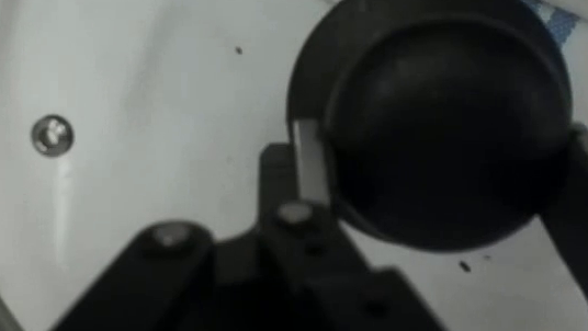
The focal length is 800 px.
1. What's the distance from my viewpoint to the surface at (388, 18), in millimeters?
Its depth is about 162 mm.
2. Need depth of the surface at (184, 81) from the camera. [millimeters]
Close to 285 mm.
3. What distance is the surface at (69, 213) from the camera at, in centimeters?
It's 29.9 cm away.
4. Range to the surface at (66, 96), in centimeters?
28.5 cm.
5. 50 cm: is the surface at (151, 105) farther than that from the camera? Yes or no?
no
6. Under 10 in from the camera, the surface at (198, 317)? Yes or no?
yes
